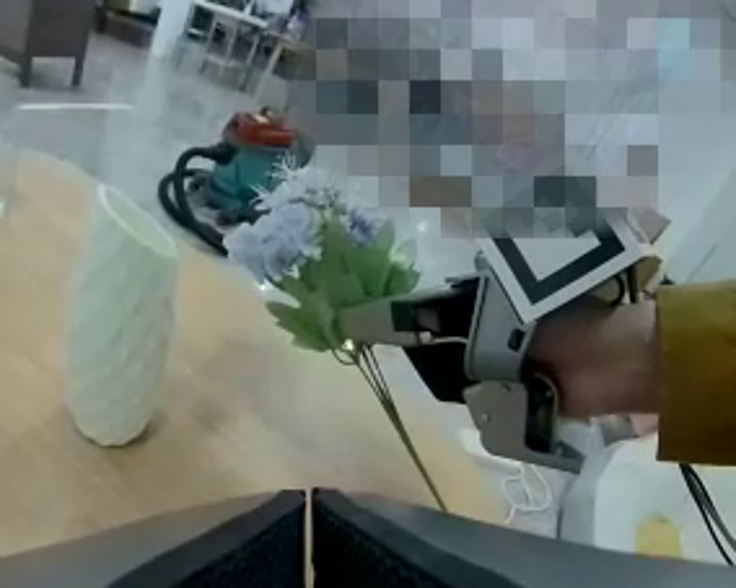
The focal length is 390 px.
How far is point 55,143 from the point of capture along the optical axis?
4.637 ft

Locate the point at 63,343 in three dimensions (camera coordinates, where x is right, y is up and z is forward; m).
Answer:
(-0.286, -0.048, 0.303)

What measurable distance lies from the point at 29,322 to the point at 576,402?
45.4cm

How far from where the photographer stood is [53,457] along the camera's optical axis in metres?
0.228

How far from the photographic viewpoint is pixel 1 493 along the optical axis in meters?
0.185

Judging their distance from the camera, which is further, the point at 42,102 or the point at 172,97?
the point at 172,97

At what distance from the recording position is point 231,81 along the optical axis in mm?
3957

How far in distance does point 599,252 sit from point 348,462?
11.80 inches

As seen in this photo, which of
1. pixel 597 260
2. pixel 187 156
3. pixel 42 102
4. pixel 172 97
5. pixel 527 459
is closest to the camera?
pixel 597 260

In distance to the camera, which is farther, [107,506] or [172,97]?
[172,97]

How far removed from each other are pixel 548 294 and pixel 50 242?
20.44 inches

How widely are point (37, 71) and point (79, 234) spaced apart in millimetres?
2961

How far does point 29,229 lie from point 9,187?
0.111 m

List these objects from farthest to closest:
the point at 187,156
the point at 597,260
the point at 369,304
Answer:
the point at 187,156 → the point at 369,304 → the point at 597,260

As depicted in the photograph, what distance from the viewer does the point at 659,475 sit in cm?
113.6

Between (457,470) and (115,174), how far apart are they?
1.729m

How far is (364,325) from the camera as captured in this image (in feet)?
0.875

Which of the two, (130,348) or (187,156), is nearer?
(130,348)

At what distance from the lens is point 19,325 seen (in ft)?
0.945

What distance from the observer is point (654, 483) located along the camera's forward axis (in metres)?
1.122

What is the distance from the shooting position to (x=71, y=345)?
0.682 ft

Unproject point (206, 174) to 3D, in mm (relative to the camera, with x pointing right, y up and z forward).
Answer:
(-719, 544, 1621)

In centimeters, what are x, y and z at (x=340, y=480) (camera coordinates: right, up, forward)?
(-2.3, -17.8, 35.2)
